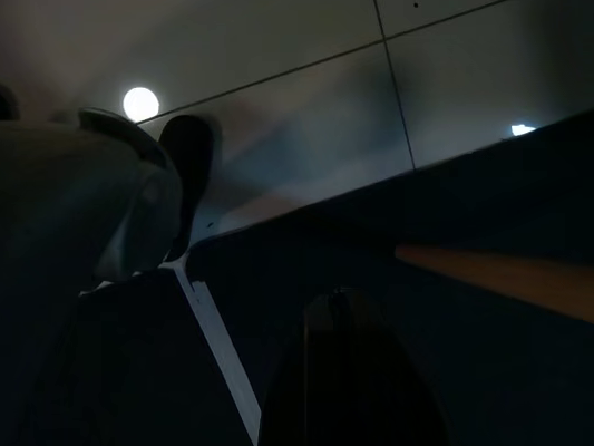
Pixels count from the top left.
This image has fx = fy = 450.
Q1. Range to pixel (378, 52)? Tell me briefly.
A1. Roughly 59.5 cm.

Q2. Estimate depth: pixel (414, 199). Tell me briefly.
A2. It's 64.2 cm away.

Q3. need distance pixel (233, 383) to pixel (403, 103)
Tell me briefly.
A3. About 46.8 cm.

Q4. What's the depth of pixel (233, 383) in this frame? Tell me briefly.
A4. 66.7 cm from the camera.

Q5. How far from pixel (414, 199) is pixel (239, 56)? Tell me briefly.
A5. Best guess: 30.5 cm.

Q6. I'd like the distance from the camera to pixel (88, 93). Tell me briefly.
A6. Approximately 55.2 cm.

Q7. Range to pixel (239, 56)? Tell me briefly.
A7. Maybe 57.0 cm.

